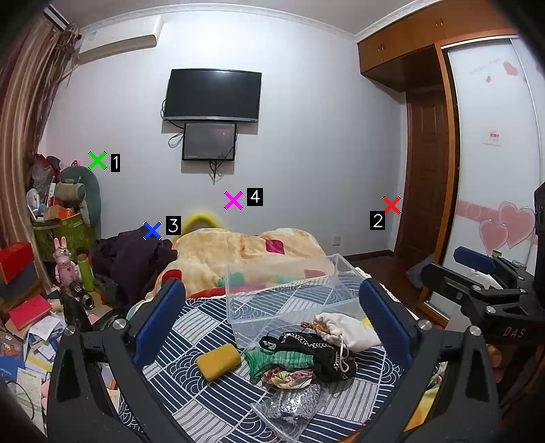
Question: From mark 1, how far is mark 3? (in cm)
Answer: 109.4

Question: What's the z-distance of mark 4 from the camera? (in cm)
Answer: 165.0

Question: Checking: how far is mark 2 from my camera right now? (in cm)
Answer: 217.4

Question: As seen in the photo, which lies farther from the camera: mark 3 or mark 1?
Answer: mark 1

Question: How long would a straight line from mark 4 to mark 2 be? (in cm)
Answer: 177.9

